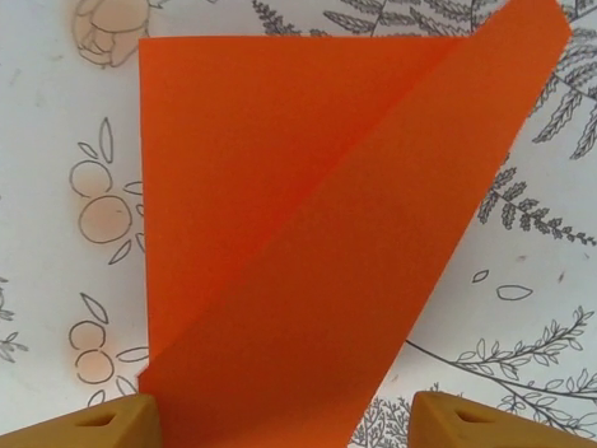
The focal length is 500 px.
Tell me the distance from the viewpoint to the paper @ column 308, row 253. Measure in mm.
About 96 millimeters.
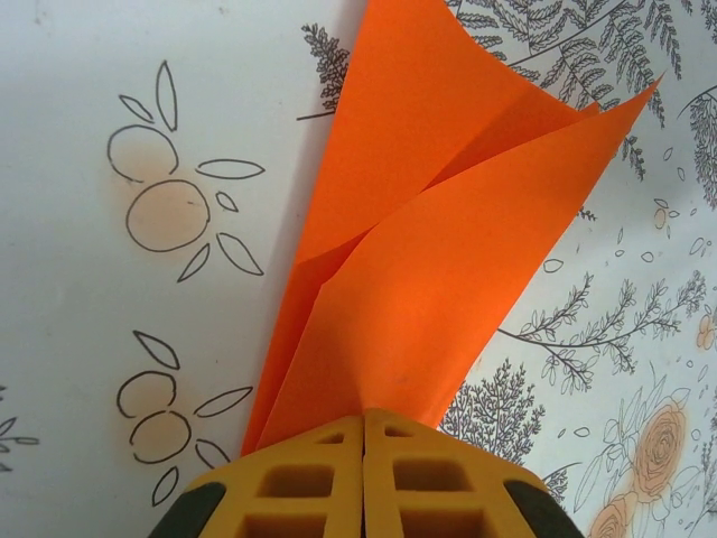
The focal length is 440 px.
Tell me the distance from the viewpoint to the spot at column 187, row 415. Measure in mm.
About 76 millimeters.
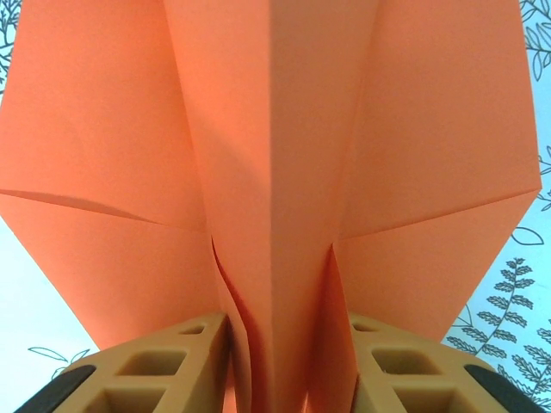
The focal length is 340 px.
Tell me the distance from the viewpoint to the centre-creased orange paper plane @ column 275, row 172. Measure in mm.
About 65 millimeters.
